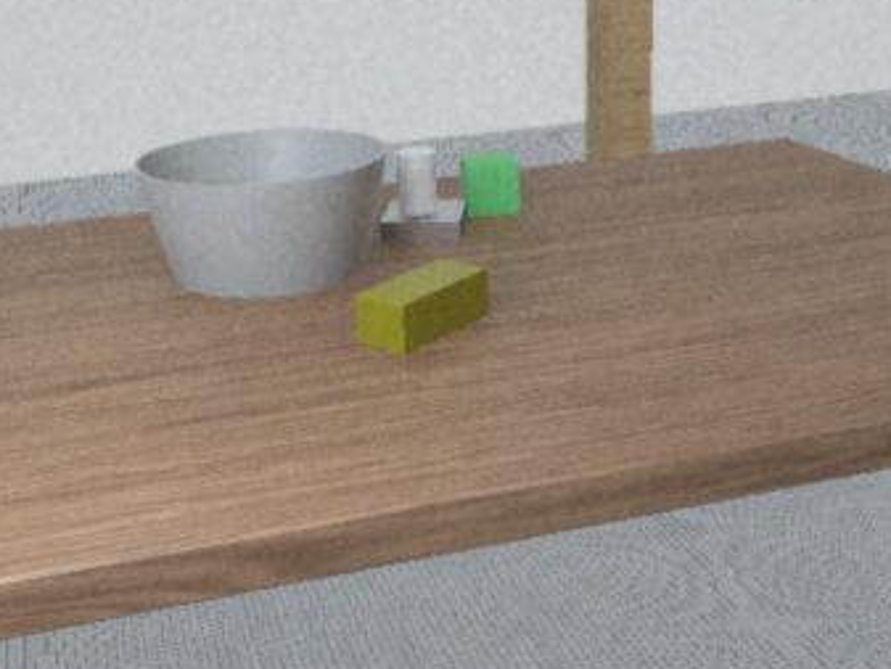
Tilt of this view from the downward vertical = 69 degrees
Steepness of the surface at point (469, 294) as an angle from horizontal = 89 degrees
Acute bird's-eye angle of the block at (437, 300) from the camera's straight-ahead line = 39 degrees
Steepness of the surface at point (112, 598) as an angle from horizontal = 90 degrees
